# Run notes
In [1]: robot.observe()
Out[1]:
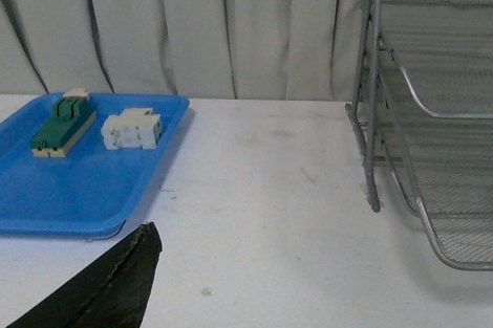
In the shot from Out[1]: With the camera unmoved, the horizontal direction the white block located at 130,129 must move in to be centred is right.
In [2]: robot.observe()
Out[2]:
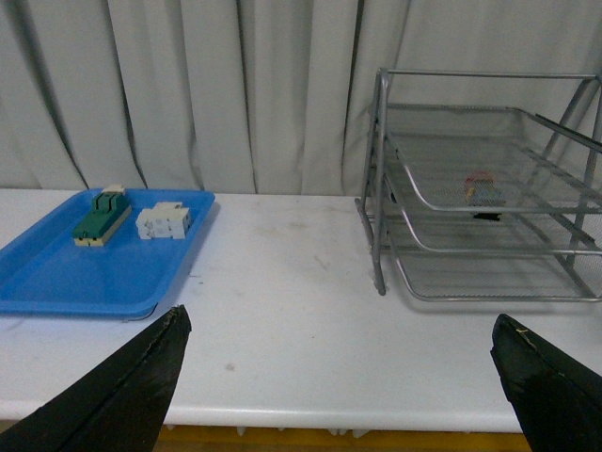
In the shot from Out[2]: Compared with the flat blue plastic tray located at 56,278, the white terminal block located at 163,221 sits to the right in the photo.
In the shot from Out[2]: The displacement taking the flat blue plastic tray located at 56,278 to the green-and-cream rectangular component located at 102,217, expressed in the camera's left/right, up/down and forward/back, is 0.6 inches right, 3.4 inches up and 3.6 inches forward.
